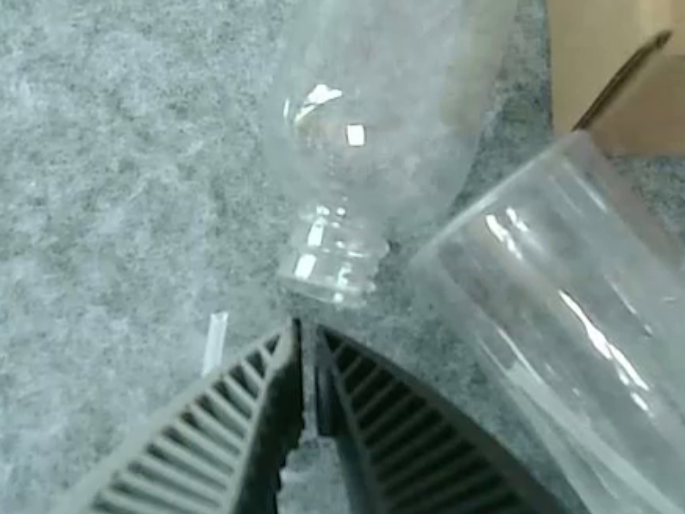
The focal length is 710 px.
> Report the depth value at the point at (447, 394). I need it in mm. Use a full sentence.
The point at (447, 394) has a depth from the camera of 150 mm.
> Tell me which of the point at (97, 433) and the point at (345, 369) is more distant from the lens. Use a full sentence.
Of the pair the point at (97, 433) and the point at (345, 369), the one farther out is the point at (97, 433).
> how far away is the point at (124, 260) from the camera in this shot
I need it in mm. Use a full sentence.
Looking through the camera, the point at (124, 260) is about 160 mm away.
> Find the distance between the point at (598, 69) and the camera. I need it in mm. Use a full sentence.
The z-distance from the camera to the point at (598, 69) is 137 mm.
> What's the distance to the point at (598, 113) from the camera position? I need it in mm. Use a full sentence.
The distance between the lens and the point at (598, 113) is 143 mm.
